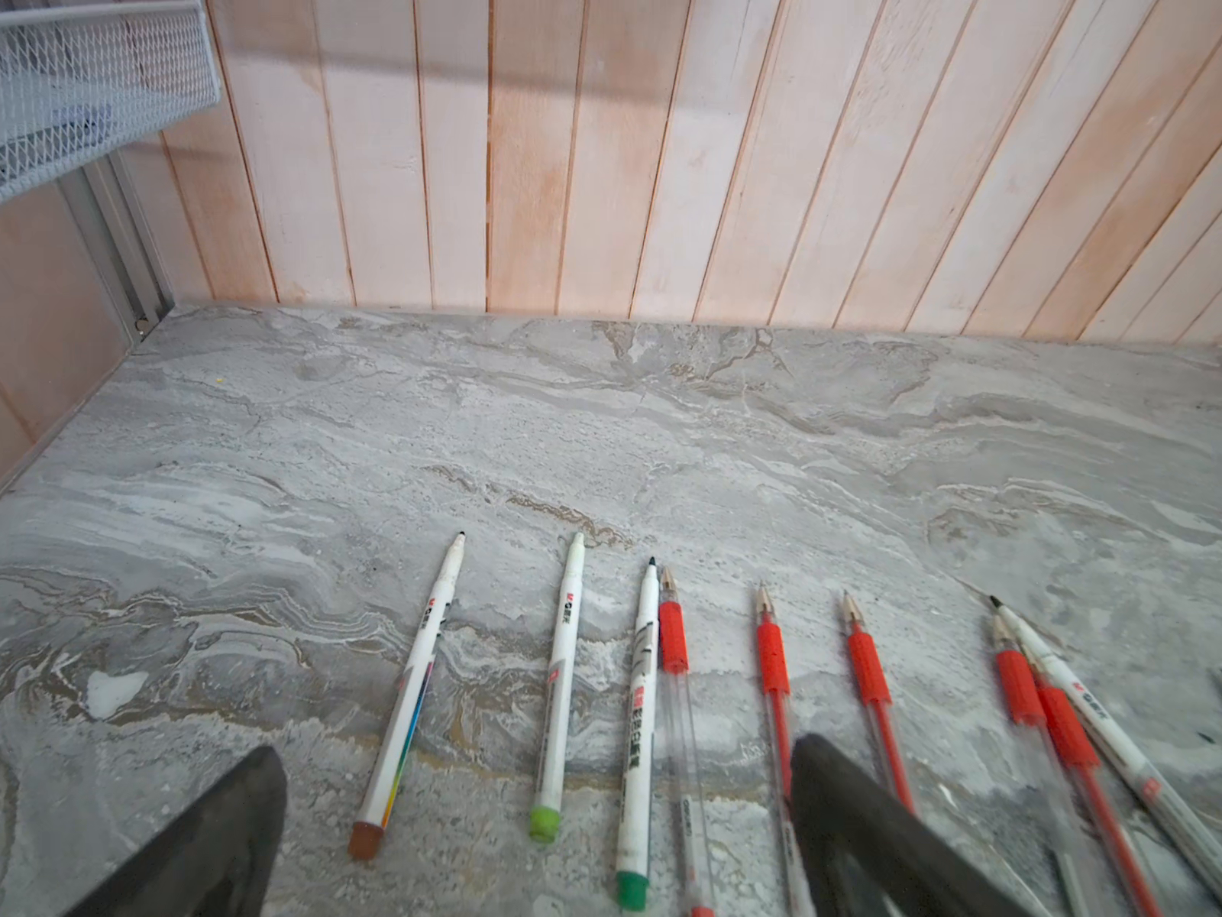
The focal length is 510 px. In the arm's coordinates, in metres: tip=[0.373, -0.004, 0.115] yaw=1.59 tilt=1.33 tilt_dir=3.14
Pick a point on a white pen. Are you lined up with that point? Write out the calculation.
White pen: at (370, 823)
Spot straight below the gripper: (518, 905)
Gap right in the image ≈ -0.049 m
Gap up in the image ≈ 0.018 m
Image right, in the arm's axes = (cos(yaw), sin(yaw)) = (cos(1.59), sin(1.59)) = (-0.019, 1.000)
Image up, in the arm's axes = (-sin(yaw), cos(yaw)) = (-1.000, -0.019)
Move = gap right * image right + gap up * image up = -0.049 * (-0.019, 1.000) + 0.018 * (-1.000, -0.019) = (-0.017, -0.049) m
Target = tip + move = (0.373, -0.004) + (-0.017, -0.049) = (0.356, -0.053) m
Distance to move = sqrt((-0.017)^2 + (-0.049)^2) = 0.052 m
Lined up (within 0.02 m)? 0.052 >= 0.02, so no
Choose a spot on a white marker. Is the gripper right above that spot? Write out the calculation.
White marker: at (569, 603)
Spot straight below the gripper: (518, 905)
Gap right in the image ≈ 0.020 m
Gap up in the image ≈ 0.100 m
Image right, in the arm's axes = (cos(yaw), sin(yaw)) = (cos(1.59), sin(1.59)) = (-0.019, 1.000)
Image up, in the arm's axes = (-sin(yaw), cos(yaw)) = (-1.000, -0.019)
Move = gap right * image right + gap up * image up = 0.020 * (-0.019, 1.000) + 0.100 * (-1.000, -0.019) = (-0.100, 0.018) m
Target = tip + move = (0.373, -0.004) + (-0.100, 0.018) = (0.273, 0.014) m
Distance to move = sqrt((-0.100)^2 + 0.018^2) = 0.102 m
Lined up (within 0.02 m)? 0.102 >= 0.02, so no
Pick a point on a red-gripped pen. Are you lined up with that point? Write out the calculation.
Red-gripped pen: at (874, 692)
Spot straight below the gripper: (518, 905)
Gap right in the image ≈ 0.146 m
Gap up in the image ≈ 0.065 m
Image right, in the arm's axes = (cos(yaw), sin(yaw)) = (cos(1.59), sin(1.59)) = (-0.019, 1.000)
Image up, in the arm's axes = (-sin(yaw), cos(yaw)) = (-1.000, -0.019)
Move = gap right * image right + gap up * image up = 0.146 * (-0.019, 1.000) + 0.065 * (-1.000, -0.019) = (-0.068, 0.145) m
Target = tip + move = (0.373, -0.004) + (-0.068, 0.145) = (0.305, 0.141) m
Distance to move = sqrt((-0.068)^2 + 0.145^2) = 0.160 m
Lined up (within 0.02 m)? 0.160 >= 0.02, so no
